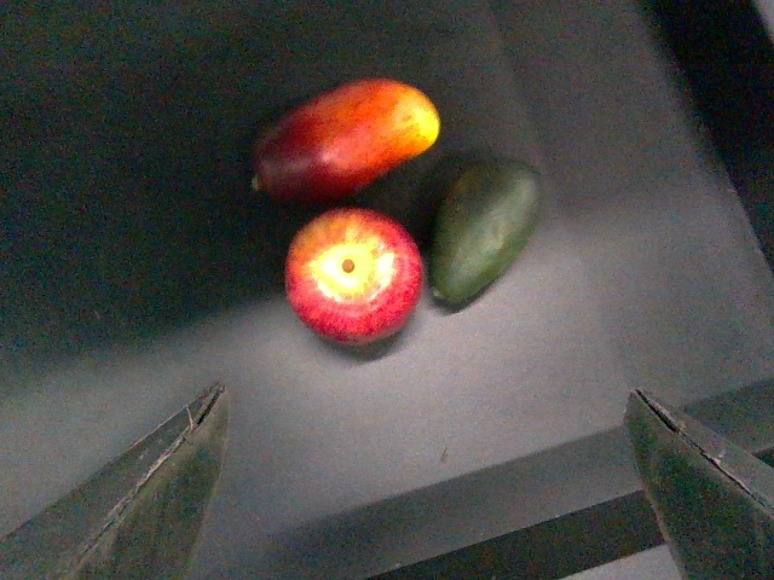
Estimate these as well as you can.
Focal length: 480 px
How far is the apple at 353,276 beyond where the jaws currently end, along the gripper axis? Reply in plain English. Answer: Close to 12.7 cm.
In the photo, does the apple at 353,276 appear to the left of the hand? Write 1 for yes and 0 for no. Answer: 1
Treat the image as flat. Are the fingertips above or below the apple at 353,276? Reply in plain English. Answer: The fingertips appear below the apple at 353,276 in the image.
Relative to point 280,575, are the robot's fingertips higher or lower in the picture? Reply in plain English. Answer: The robot's fingertips are higher in the picture.
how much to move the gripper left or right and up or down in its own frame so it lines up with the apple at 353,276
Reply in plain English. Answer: You'd move 2.4 cm to the left and 3.7 cm down.
